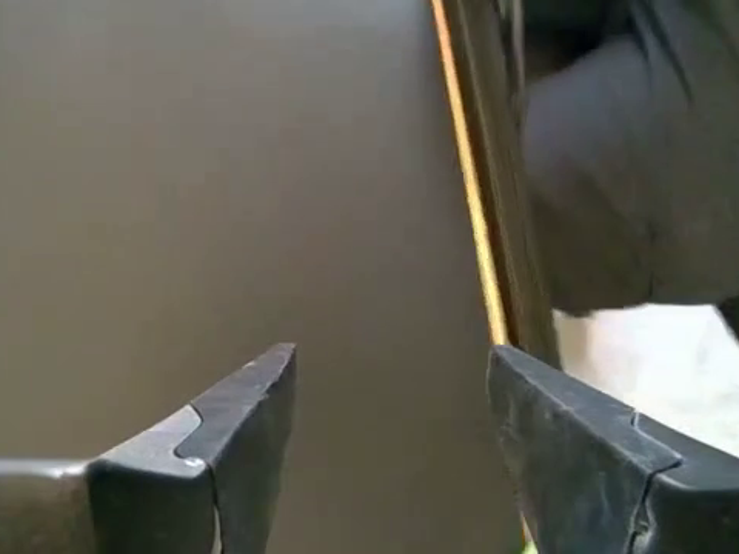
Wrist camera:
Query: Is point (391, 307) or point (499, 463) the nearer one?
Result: point (499, 463)
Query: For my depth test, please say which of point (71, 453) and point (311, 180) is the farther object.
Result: point (311, 180)
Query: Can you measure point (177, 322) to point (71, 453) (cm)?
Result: 6.8 centimetres
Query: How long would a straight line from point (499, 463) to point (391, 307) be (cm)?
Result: 15.5 centimetres
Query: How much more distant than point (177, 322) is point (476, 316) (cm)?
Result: 3.9 centimetres
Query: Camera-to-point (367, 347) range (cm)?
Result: 23.4 centimetres
